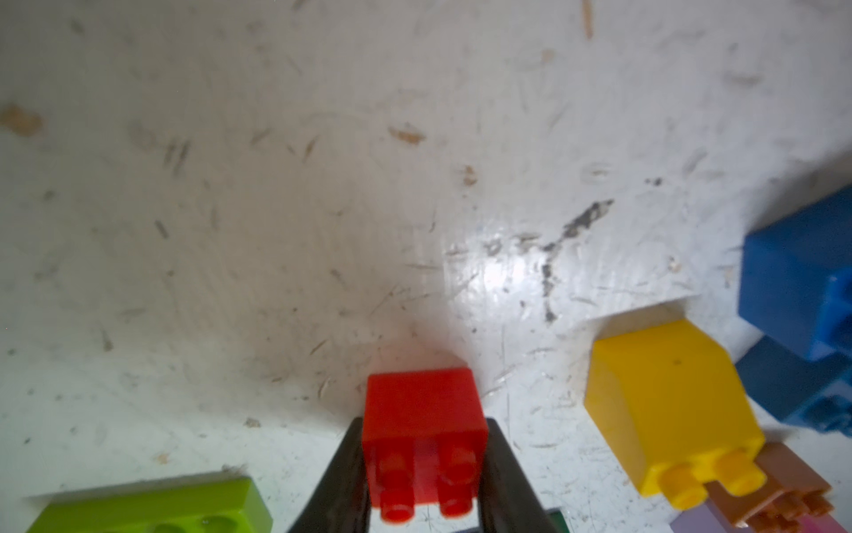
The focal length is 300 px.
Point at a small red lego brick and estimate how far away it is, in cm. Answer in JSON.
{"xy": [424, 439], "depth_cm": 7.3}
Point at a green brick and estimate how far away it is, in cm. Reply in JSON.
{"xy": [223, 506], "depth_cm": 9.6}
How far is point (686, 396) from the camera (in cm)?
8.3
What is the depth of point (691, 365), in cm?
8.5
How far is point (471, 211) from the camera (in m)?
0.068
